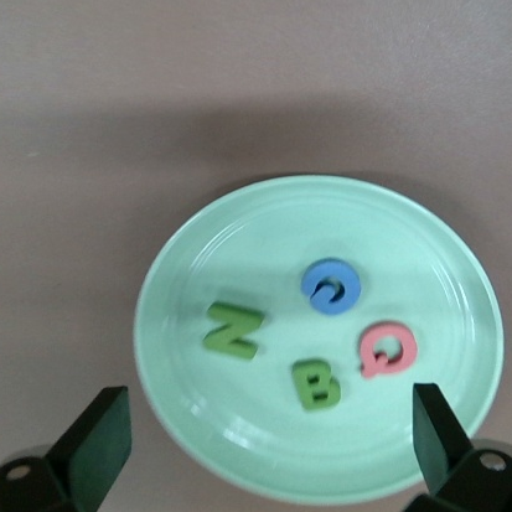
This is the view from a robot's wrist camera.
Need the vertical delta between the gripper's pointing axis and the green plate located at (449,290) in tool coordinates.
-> Up by 0.8 centimetres
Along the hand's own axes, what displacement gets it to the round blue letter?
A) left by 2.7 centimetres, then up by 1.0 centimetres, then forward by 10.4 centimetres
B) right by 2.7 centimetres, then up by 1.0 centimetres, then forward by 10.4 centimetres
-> B
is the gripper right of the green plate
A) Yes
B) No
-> B
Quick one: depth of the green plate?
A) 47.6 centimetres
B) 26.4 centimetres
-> B
